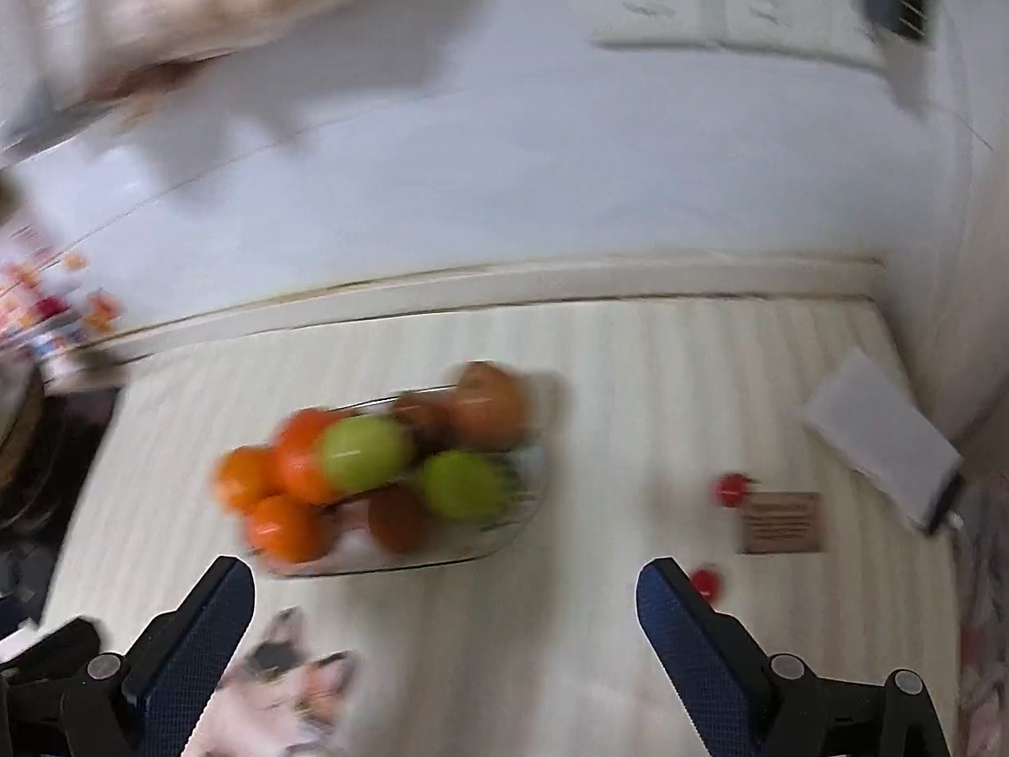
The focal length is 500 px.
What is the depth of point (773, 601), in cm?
27.9
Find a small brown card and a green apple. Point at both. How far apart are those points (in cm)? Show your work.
Small brown card: at (777, 521), depth ≈ 30.6 cm
Green apple: at (365, 453), depth ≈ 33.6 cm
Offset across the image ≈ 30.9 cm
Depth offset = 33.6 − 30.6 = 3.0 cm
Total distance = √(offset across the image² + depth offset²) = √(30.9² + 3.0²) = 31.0 cm
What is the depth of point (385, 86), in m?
0.32
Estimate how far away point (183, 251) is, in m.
0.50
